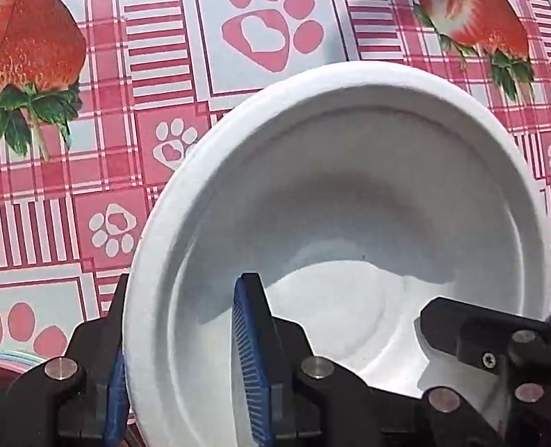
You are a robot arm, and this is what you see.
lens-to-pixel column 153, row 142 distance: 15.4 cm.
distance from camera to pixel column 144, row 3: 15.0 cm.
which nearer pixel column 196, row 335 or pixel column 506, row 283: Pixel column 196, row 335.
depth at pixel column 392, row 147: 12.2 cm.
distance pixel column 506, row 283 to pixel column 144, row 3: 17.6 cm.
